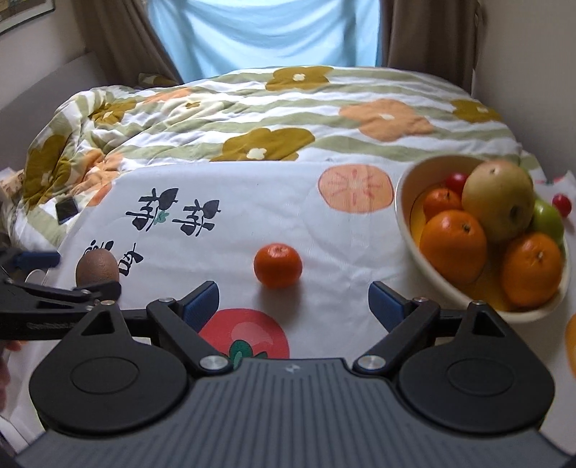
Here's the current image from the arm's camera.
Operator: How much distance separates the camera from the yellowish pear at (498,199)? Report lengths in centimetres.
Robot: 16.4
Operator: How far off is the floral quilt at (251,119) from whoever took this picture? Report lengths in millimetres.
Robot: 825
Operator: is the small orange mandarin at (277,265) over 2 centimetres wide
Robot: yes
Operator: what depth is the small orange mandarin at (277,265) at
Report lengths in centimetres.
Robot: 19.6
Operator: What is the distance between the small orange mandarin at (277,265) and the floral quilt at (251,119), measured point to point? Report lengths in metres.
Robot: 0.737
